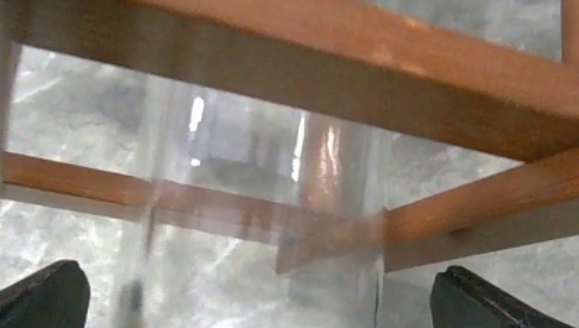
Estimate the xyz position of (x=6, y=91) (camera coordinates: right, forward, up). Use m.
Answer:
(-0.039, 0.088, 0.010)

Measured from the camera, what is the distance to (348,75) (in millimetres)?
90

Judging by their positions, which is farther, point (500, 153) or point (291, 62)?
point (500, 153)

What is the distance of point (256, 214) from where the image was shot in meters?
0.127

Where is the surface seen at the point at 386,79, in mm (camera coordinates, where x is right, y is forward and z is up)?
(14, 91, 12)

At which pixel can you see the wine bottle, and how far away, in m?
(259, 295), 0.124 m

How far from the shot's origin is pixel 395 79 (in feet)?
0.299

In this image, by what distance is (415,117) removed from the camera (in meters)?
0.102

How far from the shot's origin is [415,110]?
99mm

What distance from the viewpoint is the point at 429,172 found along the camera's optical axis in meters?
0.210

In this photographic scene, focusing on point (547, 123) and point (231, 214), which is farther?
point (231, 214)

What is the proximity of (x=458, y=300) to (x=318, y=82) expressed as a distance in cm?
6.1

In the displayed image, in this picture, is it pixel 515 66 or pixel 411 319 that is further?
pixel 411 319

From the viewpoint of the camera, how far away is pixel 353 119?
0.103 meters

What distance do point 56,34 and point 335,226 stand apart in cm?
6.9

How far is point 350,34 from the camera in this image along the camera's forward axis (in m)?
0.087

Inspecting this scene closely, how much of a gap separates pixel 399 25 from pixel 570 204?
0.146 feet

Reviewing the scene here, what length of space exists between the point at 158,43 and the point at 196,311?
59 millimetres
